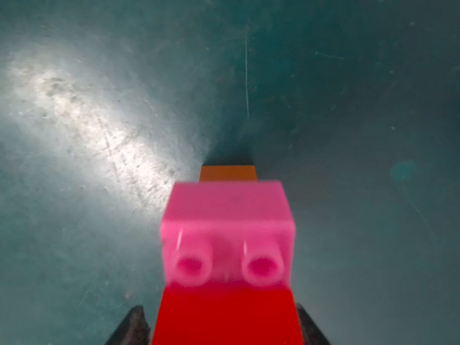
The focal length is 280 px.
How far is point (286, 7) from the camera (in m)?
0.137
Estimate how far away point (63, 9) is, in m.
0.141
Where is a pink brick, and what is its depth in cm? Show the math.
Location: (234, 240)
Opposite edges: (160, 234), (294, 234)
Span in pixels = 294 - 160 = 134 px
Physical span ≈ 3.2 cm
Depth = focal length · physical span / span in pixels = 280 · 3.2 / 134 = 6.7 cm
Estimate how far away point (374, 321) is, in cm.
21.1
